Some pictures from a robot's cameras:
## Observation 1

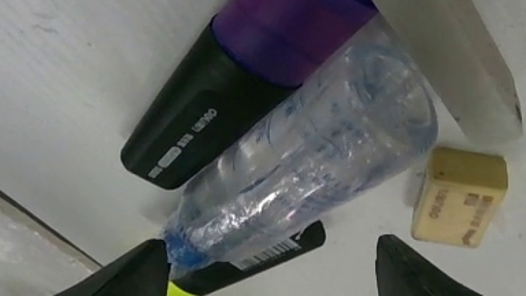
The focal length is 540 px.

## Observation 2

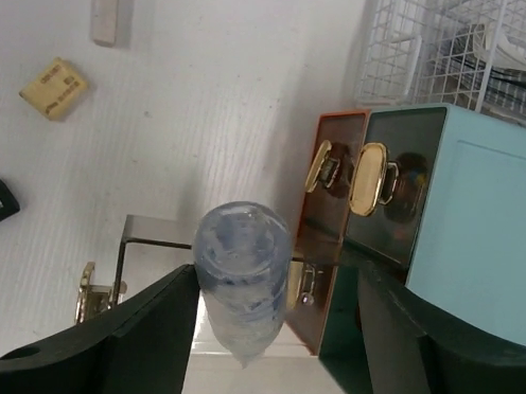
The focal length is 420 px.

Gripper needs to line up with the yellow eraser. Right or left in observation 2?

Left.

